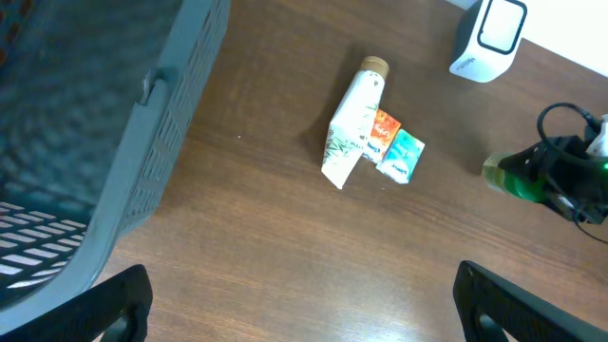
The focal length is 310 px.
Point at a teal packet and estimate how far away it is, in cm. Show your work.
Position in the image: (402, 157)
Endpoints: (390, 177), (415, 137)
Size in pixels = sqrt((415 - 390)^2 + (177 - 137)^2) = 47 px
Physical size ≈ 7.7 cm
Distance = focal length * physical size / size in pixels = 310 * 7.7 / 47 = 50.8 cm
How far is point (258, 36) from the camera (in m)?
0.499
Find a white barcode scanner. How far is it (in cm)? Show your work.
Position in the image: (488, 34)
Endpoints: (457, 31), (518, 46)
Size in pixels = sqrt((518 - 457)^2 + (46 - 31)^2) = 63 px
Physical size ≈ 10.4 cm
Distance = focal length * physical size / size in pixels = 310 * 10.4 / 63 = 51.2 cm
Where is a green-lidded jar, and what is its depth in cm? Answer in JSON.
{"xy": [503, 180], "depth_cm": 46.3}
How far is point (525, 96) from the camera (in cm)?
59.9
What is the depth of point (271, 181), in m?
0.472
